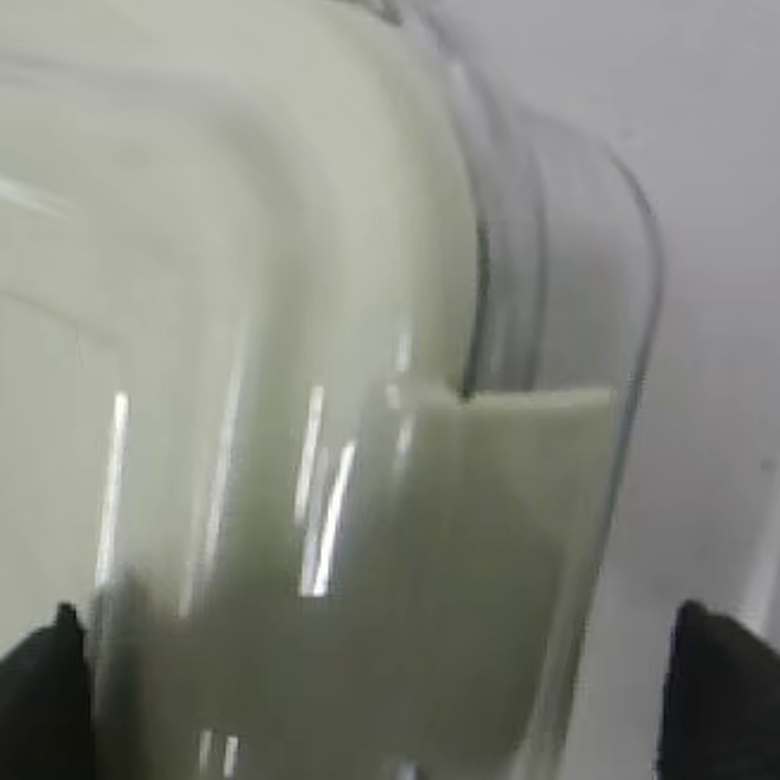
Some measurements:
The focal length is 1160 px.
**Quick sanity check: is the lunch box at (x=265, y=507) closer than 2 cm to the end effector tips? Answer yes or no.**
No.

